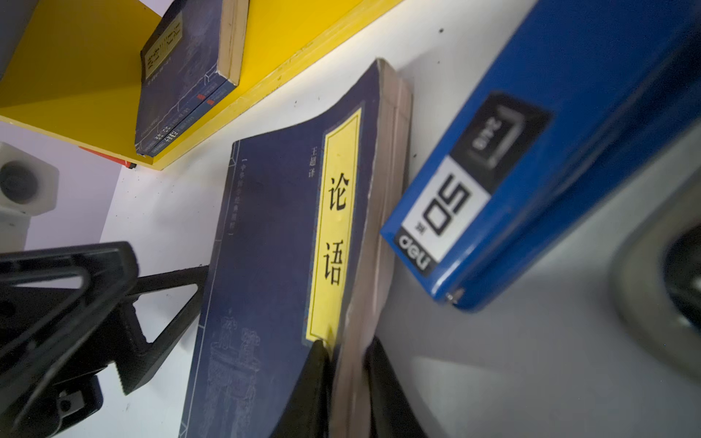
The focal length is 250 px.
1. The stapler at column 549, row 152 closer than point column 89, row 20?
Yep.
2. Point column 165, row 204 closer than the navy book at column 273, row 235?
Nope.
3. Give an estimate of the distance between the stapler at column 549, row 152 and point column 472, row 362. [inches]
Approximately 2.2 inches.
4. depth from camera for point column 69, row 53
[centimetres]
Approximately 26.2 centimetres.
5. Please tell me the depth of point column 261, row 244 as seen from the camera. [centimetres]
Approximately 13.5 centimetres.
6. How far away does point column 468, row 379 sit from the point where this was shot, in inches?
Approximately 2.8 inches.
